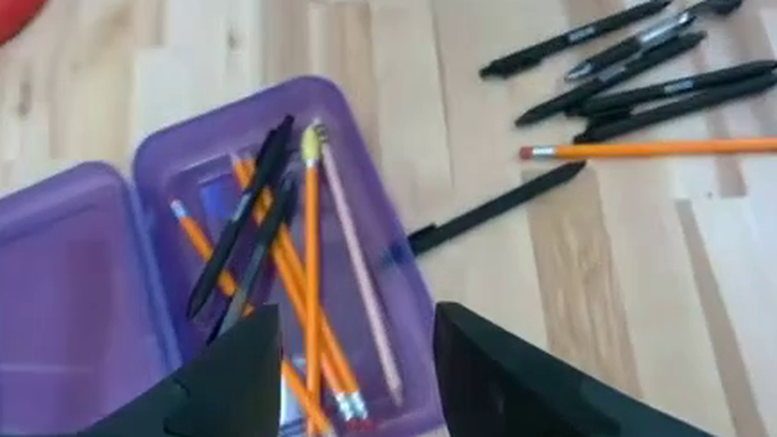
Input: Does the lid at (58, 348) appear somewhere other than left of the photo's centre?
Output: no
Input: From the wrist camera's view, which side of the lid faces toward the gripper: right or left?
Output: right
